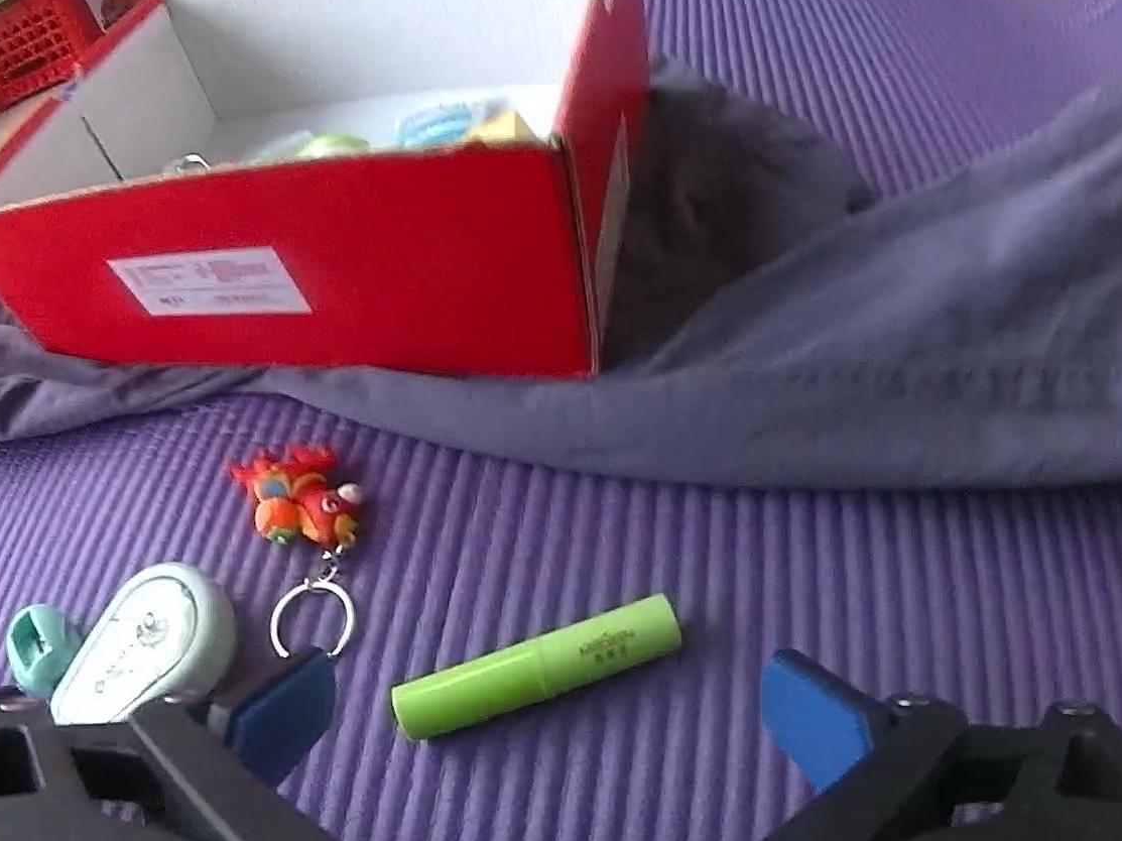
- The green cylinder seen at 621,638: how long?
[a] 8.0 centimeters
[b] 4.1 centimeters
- a
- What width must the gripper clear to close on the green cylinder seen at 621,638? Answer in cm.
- 1.7 centimeters
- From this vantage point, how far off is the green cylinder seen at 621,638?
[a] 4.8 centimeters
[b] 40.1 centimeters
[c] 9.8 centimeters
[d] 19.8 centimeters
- d
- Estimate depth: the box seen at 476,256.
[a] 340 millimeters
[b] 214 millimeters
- b
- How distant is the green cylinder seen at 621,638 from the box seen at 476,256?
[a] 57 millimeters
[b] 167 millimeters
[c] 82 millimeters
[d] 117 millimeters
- d
